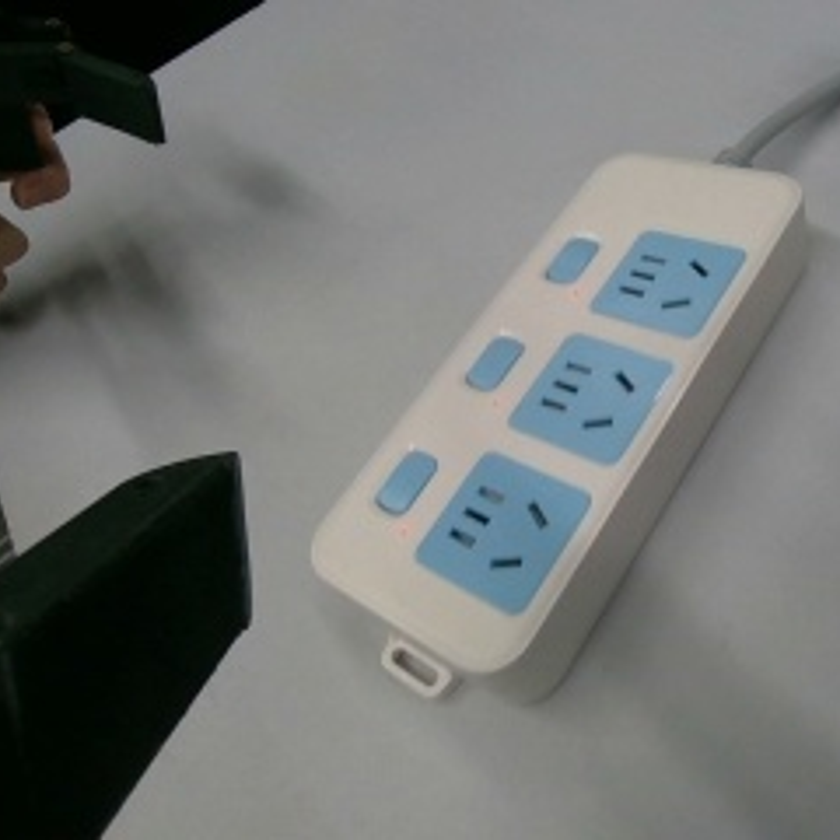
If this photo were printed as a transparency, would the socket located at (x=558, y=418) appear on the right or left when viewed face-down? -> left
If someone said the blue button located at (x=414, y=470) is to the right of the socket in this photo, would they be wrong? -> yes
